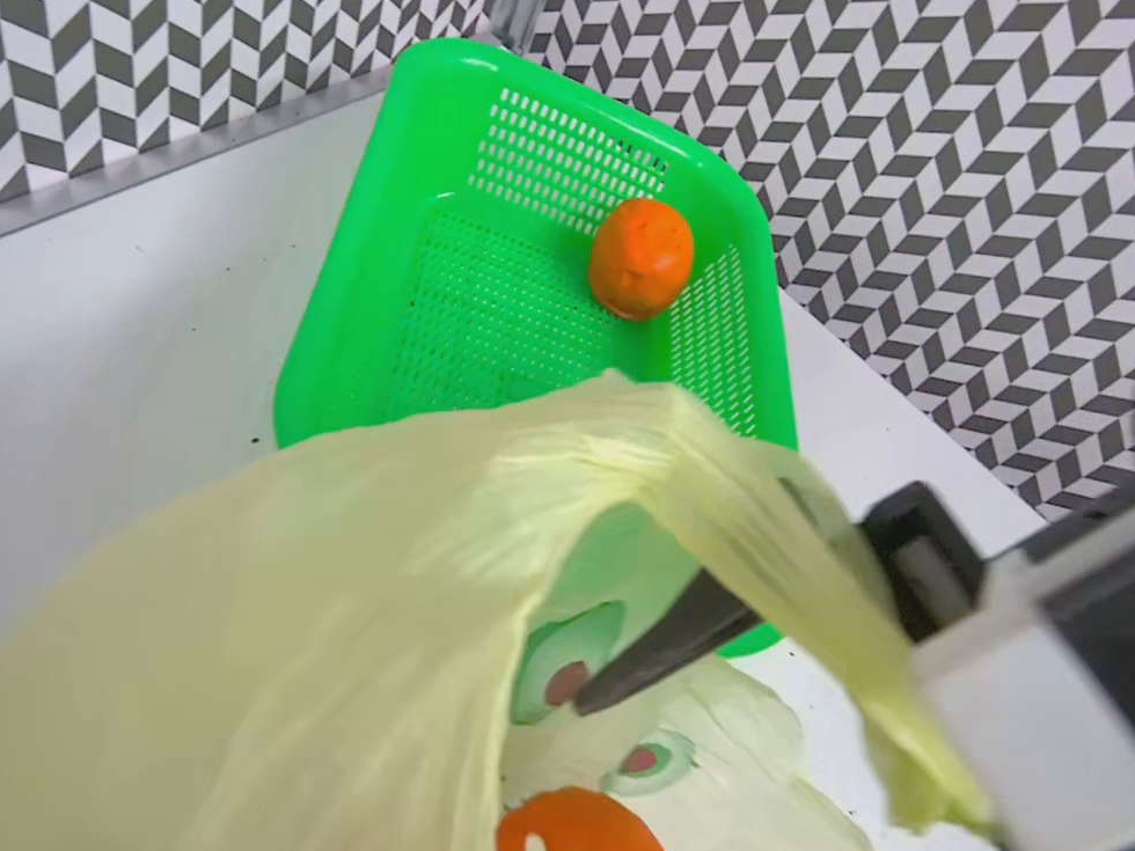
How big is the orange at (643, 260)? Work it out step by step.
Physical size ~ 6.7 cm
Opposite edges: (599, 231), (684, 287)
Apparent size = sqrt((684 - 599)**2 + (287 - 231)**2) = 102 px
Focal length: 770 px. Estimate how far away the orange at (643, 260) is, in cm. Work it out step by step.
Distance = focal length * physical size / apparent size = 770 * 6.7 / 102 = 50.6 cm
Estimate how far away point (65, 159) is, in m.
0.459
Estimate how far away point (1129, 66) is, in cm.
51.1
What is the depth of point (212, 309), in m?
0.468
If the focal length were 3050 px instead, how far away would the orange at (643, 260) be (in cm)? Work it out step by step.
Distance = focal length * physical size / apparent size = 3050 * 6.7 / 102 = 200.3 cm
